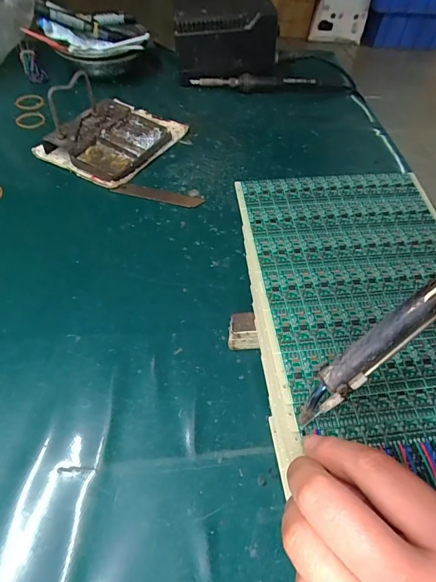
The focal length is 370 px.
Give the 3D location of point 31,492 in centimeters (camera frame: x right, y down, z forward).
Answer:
(-11.3, 12.2, 22.5)

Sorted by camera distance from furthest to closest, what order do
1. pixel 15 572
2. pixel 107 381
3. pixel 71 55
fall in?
1. pixel 71 55
2. pixel 107 381
3. pixel 15 572

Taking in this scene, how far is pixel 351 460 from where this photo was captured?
0.16 meters

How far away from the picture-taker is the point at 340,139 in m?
0.49

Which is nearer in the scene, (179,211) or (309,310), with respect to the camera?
(309,310)

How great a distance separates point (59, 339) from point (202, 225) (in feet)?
0.57

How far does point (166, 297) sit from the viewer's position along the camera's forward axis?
0.32 m

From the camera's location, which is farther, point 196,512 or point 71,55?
point 71,55

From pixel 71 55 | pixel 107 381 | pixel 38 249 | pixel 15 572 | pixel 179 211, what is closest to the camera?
pixel 15 572

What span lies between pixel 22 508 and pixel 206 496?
0.358 feet

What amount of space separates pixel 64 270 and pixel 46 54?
0.43 meters

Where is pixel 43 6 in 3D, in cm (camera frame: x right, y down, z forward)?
(-23.5, -38.3, 49.9)

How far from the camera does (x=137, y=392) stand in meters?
0.27

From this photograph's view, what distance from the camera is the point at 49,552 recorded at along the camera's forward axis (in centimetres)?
20.7

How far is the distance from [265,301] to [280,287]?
1.6 cm

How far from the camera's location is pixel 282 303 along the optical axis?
0.842 ft

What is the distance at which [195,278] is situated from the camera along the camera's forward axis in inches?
13.10

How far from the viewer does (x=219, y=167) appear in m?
0.44

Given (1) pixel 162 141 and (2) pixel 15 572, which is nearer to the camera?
(2) pixel 15 572

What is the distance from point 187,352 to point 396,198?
8.77 inches

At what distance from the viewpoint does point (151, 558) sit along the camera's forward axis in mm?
208

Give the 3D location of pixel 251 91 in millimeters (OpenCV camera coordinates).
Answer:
(49, -299, 555)

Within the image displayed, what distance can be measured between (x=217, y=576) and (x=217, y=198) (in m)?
0.33
